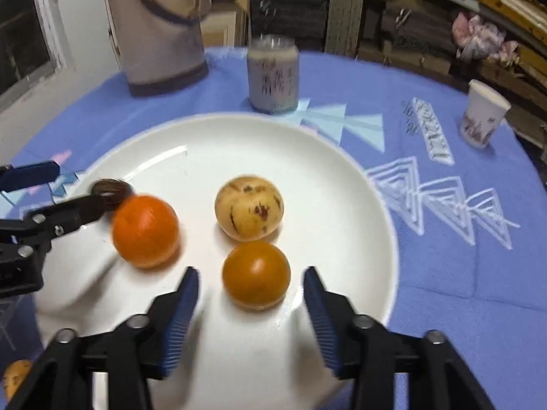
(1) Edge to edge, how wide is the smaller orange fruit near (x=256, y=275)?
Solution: 0.036 m
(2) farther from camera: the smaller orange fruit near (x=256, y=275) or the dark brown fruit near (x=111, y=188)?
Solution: the dark brown fruit
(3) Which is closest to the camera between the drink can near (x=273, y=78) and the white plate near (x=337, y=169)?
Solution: the white plate
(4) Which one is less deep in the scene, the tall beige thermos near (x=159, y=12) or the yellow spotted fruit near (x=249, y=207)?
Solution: the yellow spotted fruit
